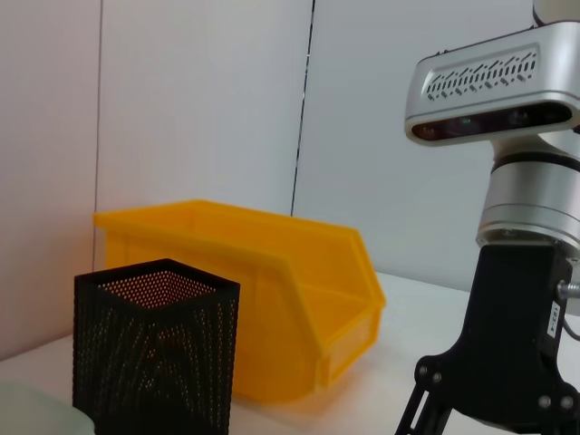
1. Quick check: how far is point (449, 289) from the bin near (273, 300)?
About 43.8 centimetres.
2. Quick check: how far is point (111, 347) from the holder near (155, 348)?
About 3.2 centimetres.
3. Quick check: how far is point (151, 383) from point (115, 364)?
About 2.6 centimetres.
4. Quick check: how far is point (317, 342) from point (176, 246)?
About 13.1 centimetres.
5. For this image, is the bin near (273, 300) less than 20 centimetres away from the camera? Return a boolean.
False
